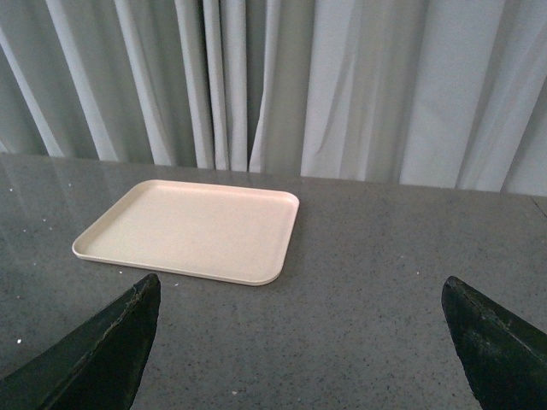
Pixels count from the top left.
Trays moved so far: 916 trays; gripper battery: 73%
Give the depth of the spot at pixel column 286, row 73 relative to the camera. around 0.582 meters
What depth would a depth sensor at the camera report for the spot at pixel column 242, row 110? around 0.632 meters
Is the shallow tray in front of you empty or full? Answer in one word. Empty
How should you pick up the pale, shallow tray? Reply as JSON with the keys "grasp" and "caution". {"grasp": "pinch the raised rim at one edge", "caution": "keep it level and avoid squeezing hard"}
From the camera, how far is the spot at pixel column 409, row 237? around 0.515 meters
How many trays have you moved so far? I have moved 916 trays so far.
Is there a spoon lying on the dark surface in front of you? No, there isn't.
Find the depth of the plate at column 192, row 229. around 0.537 meters
